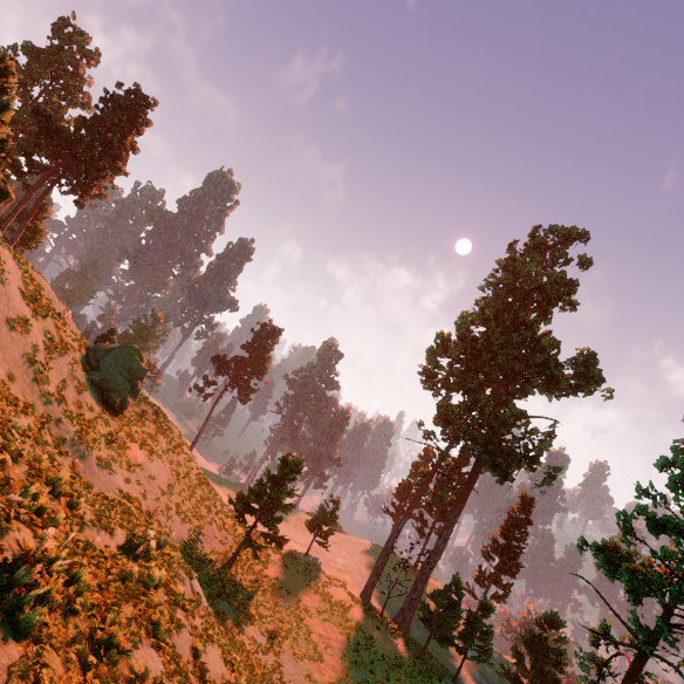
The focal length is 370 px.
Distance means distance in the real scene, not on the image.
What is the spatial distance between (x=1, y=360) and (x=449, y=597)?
29.5 meters

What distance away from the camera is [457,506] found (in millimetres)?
33351

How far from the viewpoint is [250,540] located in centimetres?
2458

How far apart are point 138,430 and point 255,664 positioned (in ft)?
48.4

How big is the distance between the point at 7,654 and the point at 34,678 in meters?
0.48

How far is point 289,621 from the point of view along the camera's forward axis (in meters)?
23.1

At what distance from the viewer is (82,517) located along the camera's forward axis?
920 centimetres

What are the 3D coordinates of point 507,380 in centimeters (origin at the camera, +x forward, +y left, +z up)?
(3614, -1589, -376)

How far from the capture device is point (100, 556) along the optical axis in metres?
8.34

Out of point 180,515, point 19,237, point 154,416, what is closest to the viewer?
point 180,515

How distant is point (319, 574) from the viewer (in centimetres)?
3094

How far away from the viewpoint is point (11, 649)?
4080 mm

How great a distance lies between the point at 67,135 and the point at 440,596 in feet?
176

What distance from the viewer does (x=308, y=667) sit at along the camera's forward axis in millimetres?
20326

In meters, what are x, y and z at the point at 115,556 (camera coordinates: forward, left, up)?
(9.20, 5.75, -5.48)

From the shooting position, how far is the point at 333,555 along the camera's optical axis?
4145cm

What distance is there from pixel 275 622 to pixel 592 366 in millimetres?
29730

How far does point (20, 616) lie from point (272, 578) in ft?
86.9

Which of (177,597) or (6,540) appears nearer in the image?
(6,540)

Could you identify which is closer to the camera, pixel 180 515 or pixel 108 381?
pixel 108 381

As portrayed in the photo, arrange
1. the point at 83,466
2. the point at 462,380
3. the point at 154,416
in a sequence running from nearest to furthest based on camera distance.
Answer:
the point at 83,466 → the point at 154,416 → the point at 462,380

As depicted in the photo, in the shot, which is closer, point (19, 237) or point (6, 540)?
point (6, 540)

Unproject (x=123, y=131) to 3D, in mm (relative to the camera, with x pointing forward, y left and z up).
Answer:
(40597, 23422, 22429)
